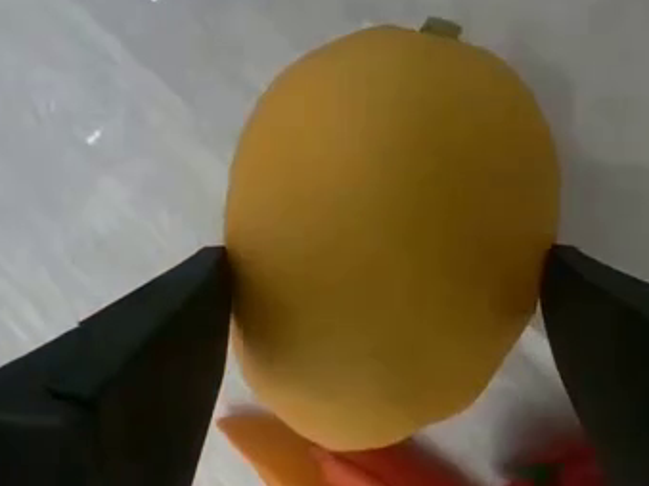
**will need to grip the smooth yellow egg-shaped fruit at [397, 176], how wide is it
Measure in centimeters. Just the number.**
5.5

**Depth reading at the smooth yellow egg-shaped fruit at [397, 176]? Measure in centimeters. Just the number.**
9.1

